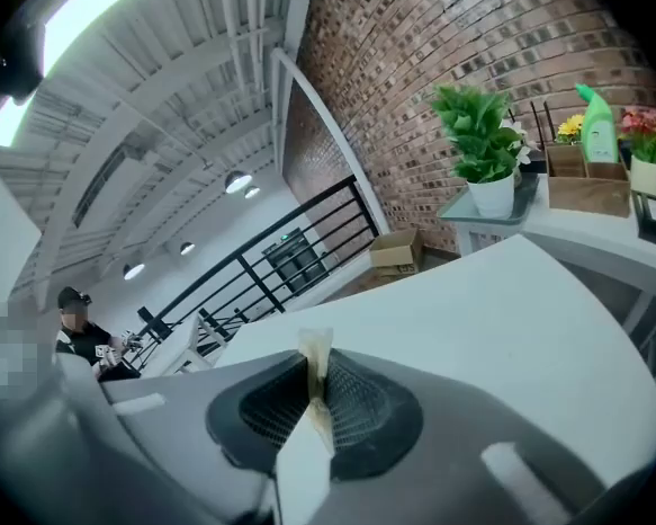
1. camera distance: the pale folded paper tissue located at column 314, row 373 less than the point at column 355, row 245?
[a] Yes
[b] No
a
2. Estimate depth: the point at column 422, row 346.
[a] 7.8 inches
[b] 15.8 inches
a
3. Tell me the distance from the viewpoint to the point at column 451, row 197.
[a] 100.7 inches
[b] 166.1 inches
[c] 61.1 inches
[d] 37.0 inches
d
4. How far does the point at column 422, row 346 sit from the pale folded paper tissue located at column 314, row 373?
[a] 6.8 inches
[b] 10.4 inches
a
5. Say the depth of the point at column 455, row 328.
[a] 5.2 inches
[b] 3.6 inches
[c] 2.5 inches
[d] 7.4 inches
d
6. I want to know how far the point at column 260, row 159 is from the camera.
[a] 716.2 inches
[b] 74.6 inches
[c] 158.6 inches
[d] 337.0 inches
c
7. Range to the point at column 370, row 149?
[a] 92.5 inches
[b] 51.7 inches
b
